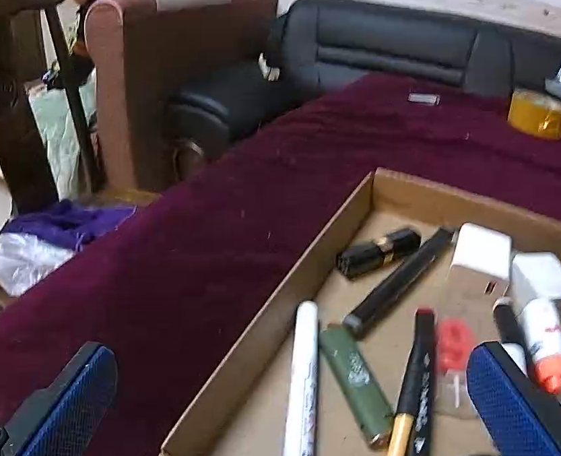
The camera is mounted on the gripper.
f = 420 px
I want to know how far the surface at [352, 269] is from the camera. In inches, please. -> roughly 11.5 in
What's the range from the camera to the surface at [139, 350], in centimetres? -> roughly 23.4 cm
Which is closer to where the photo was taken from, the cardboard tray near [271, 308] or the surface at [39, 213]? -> the cardboard tray near [271, 308]
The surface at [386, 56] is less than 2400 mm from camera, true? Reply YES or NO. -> YES
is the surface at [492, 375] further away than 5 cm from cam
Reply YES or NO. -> YES
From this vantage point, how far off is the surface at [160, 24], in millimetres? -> roughly 1217 mm
